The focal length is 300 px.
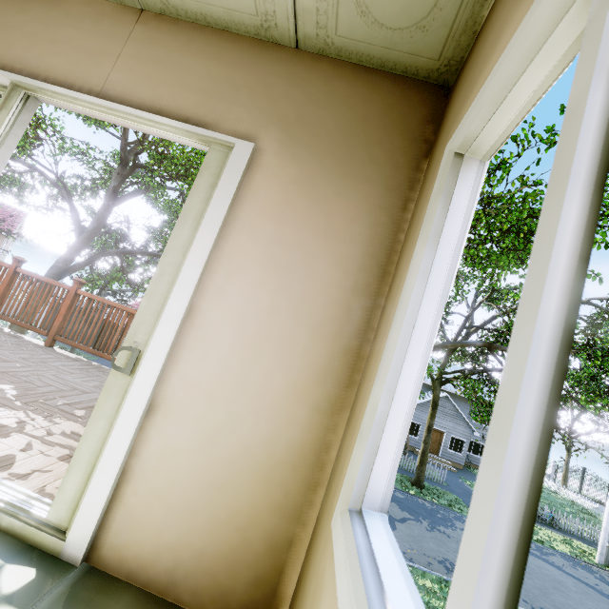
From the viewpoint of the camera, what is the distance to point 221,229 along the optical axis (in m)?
1.58

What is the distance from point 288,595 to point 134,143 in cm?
1521

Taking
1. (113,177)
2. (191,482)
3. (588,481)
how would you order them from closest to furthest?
(191,482) < (113,177) < (588,481)

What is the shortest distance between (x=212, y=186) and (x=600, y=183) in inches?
61.5

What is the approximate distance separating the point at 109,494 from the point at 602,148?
1.93m

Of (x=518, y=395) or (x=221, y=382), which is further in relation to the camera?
(x=221, y=382)

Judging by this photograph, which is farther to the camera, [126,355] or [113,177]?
[113,177]

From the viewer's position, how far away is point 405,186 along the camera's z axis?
1.58 m

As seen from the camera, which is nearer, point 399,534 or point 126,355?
point 126,355

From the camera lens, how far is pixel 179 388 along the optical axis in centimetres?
145

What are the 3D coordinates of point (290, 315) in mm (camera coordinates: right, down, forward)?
(-68, 54, 1490)

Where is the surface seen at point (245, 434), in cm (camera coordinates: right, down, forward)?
(-27, 60, 140)

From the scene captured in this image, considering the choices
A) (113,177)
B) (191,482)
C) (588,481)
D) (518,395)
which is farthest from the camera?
(588,481)

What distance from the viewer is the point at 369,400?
3.32ft

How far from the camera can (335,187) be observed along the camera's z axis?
5.24 feet

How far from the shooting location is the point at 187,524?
1347 millimetres

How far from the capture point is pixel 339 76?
1715mm

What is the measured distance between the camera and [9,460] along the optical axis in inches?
71.5

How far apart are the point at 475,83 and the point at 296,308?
44.1 inches

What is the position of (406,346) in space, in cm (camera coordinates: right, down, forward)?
(32, 13, 94)

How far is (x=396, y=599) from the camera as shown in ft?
1.76

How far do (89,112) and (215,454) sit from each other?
2.10 metres

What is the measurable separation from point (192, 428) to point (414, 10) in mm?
2178
